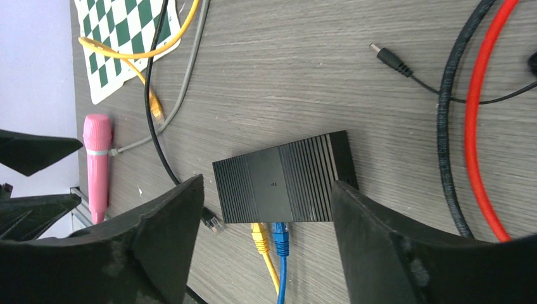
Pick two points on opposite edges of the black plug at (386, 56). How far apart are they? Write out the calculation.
True size ≈ 3.6 cm
Edges: (370, 45), (411, 73)
Size in the image = sqrt((411 - 370)^2 + (73 - 45)^2) = 50 px
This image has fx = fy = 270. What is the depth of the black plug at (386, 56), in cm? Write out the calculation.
Depth = focal length * true size / size in the image = 270 * 3.6 / 50 = 19.4 cm
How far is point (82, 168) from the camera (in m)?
0.650
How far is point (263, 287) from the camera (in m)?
0.296
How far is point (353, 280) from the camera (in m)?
0.108
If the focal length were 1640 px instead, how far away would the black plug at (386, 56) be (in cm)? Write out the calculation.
Depth = focal length * true size / size in the image = 1640 * 3.6 / 50 = 118.1 cm
